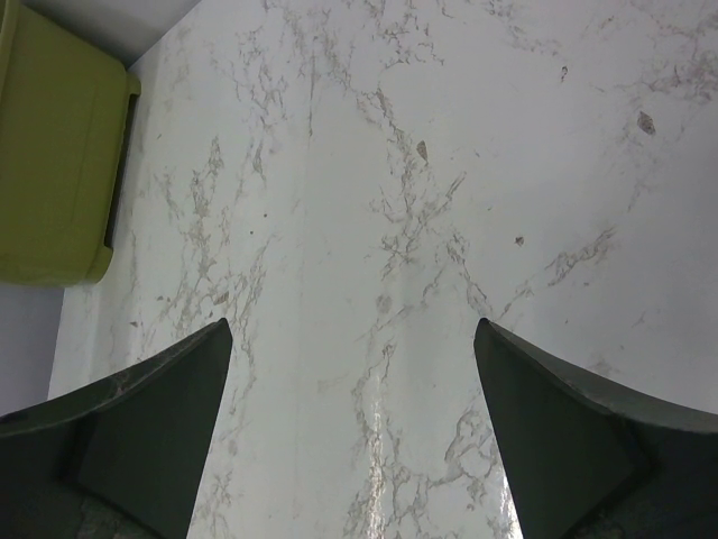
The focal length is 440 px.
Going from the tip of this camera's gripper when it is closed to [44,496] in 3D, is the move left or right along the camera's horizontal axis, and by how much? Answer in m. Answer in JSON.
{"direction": "left", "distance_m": 0.043}

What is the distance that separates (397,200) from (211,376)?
0.201 meters

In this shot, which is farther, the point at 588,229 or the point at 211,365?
the point at 588,229

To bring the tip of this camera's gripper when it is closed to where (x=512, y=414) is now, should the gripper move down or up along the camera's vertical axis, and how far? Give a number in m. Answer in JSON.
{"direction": "down", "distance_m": 0.018}

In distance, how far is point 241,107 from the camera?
17.94 inches

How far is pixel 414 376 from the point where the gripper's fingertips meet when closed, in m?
0.133

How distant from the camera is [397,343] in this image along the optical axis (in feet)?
0.922

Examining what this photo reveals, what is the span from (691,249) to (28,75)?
0.664m

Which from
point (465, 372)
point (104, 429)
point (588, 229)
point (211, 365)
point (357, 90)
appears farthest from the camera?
point (357, 90)

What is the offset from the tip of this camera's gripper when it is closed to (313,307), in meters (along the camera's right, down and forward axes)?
(-0.031, 0.007, 0.188)

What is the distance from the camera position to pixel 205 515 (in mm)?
380

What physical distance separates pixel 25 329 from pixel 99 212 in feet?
0.962

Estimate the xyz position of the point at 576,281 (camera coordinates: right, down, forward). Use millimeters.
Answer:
(110, 5, 218)

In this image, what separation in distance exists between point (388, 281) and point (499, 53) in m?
0.158

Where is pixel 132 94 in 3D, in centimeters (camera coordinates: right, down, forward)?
(-32.9, -25.8, 63.8)

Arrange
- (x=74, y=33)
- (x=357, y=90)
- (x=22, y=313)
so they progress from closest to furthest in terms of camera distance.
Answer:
(x=357, y=90) → (x=74, y=33) → (x=22, y=313)

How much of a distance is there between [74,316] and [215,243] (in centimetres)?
38.5

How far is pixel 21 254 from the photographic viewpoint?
51.7 cm

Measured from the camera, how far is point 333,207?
1.117 ft

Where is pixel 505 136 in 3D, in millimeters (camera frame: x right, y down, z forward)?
(87, -79, 257)

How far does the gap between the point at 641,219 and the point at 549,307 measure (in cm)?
5.9

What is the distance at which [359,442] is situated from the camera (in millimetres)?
288

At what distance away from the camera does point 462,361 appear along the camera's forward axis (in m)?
0.250

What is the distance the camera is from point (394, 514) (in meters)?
0.262

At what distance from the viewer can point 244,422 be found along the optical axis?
0.367 m

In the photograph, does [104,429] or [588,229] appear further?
[588,229]

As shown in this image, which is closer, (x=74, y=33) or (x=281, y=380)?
(x=281, y=380)
